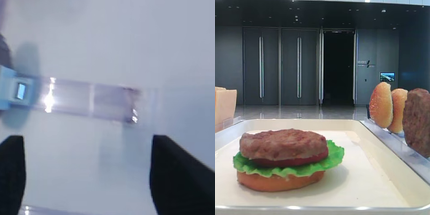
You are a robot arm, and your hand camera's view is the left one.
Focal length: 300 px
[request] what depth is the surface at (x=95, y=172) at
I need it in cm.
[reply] 28.2 cm
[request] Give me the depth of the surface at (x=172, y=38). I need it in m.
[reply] 0.282 m
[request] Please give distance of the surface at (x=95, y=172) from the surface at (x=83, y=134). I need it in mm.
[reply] 36 mm
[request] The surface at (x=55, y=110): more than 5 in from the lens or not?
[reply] yes
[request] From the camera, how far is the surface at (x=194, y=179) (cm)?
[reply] 8.6 cm
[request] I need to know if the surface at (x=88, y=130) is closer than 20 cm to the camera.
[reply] no
